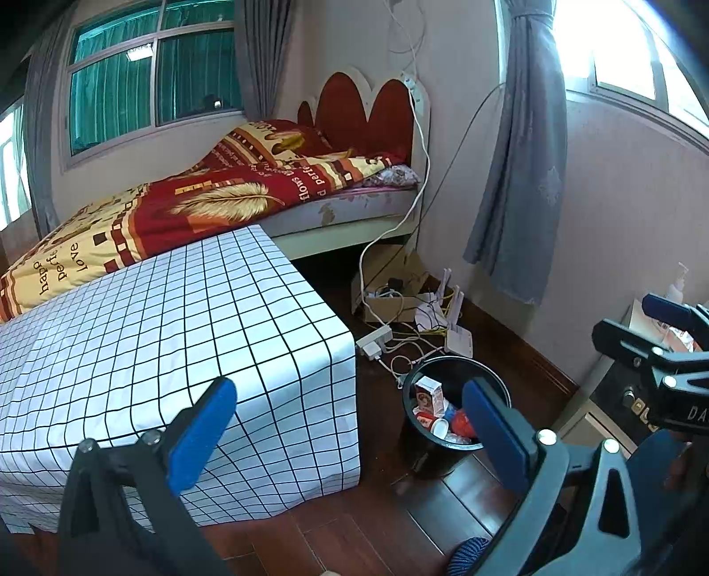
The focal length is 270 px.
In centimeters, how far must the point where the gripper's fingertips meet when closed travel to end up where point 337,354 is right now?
21.6

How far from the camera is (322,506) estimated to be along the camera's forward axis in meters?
0.501

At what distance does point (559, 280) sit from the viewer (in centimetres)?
67.1

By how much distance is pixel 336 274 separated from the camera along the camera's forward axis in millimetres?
1347

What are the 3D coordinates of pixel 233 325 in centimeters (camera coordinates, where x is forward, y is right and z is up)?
(37.1, -16.5, -3.4)

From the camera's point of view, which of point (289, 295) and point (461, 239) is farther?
point (461, 239)

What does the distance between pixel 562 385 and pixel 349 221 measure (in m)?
0.992

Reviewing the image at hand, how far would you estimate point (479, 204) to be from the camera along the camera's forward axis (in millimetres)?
866

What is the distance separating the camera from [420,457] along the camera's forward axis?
512mm

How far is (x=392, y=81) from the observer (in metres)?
0.898

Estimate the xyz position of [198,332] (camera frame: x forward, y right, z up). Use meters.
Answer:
(0.358, -0.219, -0.044)

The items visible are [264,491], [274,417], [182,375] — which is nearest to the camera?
[182,375]

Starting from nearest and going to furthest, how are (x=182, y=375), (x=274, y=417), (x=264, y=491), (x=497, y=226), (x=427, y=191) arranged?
(x=182, y=375) < (x=274, y=417) < (x=264, y=491) < (x=497, y=226) < (x=427, y=191)

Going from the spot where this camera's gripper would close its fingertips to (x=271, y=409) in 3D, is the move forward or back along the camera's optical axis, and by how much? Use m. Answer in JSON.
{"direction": "forward", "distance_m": 0.192}

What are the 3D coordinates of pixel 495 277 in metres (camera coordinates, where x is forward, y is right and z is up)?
(0.714, 0.441, 0.073)

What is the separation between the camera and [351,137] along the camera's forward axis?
128.4 cm

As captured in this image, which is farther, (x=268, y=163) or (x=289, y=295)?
(x=268, y=163)

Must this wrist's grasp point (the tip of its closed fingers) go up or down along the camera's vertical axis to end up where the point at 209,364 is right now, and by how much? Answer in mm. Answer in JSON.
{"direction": "down", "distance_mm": 45}

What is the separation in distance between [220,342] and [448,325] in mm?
821

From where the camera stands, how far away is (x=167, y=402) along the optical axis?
0.256 metres

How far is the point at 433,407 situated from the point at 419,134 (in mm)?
991

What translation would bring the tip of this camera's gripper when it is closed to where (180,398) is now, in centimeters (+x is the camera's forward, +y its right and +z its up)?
(13.1, -19.6, -7.9)

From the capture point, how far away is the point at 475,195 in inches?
34.29

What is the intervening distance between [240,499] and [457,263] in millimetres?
1089

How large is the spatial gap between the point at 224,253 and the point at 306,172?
17.03 inches

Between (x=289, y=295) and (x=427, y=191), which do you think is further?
(x=427, y=191)

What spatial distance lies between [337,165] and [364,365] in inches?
27.65
